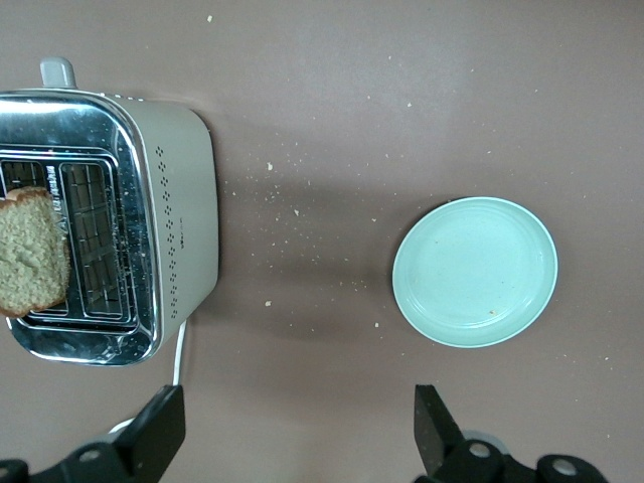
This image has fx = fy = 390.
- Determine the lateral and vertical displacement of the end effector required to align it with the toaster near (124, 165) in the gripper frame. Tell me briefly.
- I'd say 5.9 in left and 4.5 in up.
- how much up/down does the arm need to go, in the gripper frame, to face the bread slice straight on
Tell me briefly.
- Target offset 1.6 in up.
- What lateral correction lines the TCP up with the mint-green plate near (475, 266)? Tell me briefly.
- From here, 7.9 in right.
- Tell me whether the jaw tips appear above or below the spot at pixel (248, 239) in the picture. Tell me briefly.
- The jaw tips appear below the spot at pixel (248, 239) in the picture.
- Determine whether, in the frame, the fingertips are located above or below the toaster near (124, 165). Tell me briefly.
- In the frame, the fingertips are below the toaster near (124, 165).
